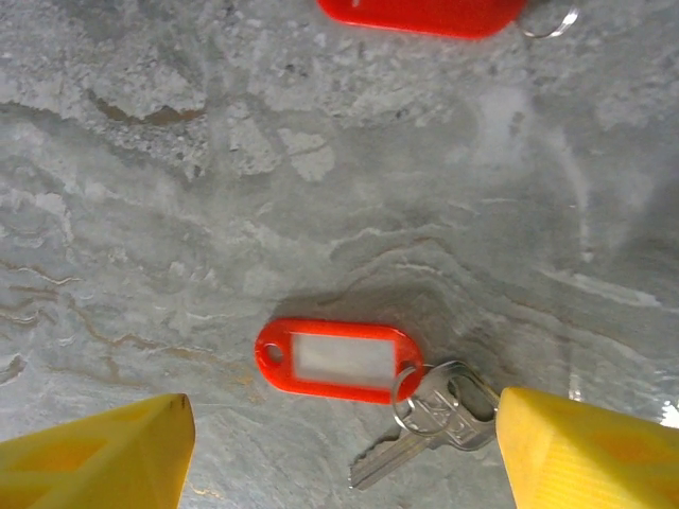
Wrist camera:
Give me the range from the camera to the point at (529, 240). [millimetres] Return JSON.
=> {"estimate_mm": 96}
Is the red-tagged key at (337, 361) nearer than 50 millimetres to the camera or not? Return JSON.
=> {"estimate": false}
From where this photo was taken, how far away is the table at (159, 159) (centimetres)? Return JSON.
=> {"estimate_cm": 12.0}
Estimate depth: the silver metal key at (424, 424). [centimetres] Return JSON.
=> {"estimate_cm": 11.3}
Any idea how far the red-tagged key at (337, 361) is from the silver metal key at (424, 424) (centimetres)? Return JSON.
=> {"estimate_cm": 2.9}
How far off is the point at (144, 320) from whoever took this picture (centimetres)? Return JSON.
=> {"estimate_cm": 13.4}
